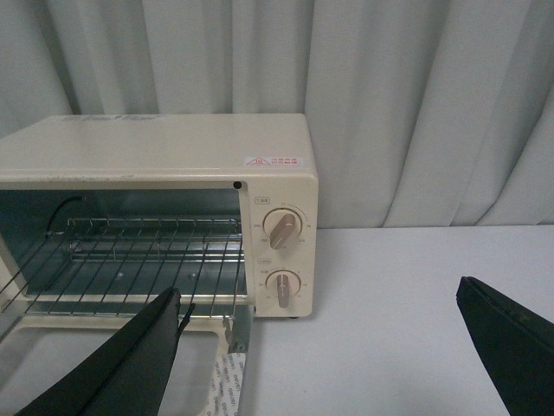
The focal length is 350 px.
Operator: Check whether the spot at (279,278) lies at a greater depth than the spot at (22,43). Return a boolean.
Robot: False
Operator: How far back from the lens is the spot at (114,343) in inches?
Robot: 3.0 inches.
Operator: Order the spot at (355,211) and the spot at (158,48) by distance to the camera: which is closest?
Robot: The spot at (158,48).
